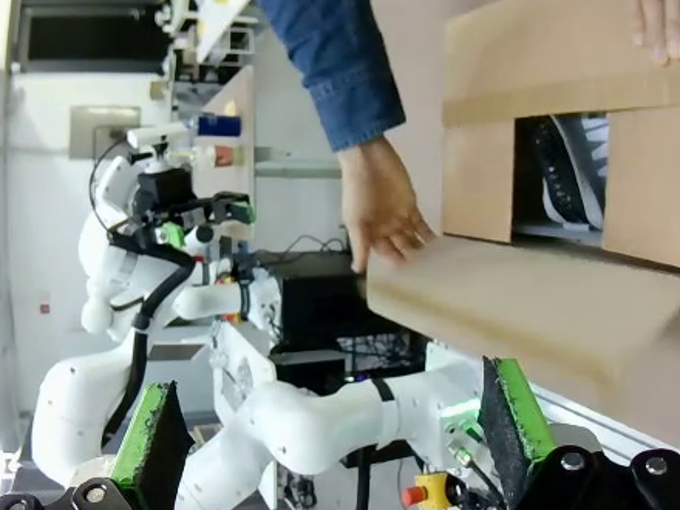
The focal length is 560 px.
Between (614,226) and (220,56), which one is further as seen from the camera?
(220,56)

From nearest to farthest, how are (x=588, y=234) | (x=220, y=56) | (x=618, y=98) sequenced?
(x=618, y=98)
(x=588, y=234)
(x=220, y=56)

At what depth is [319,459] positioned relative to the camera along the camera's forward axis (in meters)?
0.773

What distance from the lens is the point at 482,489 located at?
907 mm

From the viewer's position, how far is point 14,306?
5.005 meters

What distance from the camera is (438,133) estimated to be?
0.836 m

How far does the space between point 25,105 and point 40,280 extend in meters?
1.786

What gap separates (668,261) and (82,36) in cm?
600.4

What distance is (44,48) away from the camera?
4.960 metres

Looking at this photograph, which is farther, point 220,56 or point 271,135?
point 220,56

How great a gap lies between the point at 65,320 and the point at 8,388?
94.8cm

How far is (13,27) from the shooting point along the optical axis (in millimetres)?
4690

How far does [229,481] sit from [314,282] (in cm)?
121.9

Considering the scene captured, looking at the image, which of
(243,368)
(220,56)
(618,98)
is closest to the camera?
(618,98)

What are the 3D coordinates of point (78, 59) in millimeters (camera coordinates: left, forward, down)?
(2666, 5121, -2019)

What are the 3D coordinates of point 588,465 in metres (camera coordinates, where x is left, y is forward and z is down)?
(-0.049, 0.098, 0.041)

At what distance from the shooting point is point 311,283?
79.77 inches

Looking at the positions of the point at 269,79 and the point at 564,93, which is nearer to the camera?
the point at 564,93

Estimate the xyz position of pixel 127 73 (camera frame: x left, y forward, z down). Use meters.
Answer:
(2.179, 5.345, -1.886)

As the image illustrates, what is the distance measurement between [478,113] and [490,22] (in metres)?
0.099

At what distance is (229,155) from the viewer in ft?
6.019

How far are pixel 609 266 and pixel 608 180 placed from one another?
0.071 m

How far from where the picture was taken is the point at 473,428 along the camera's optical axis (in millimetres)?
916
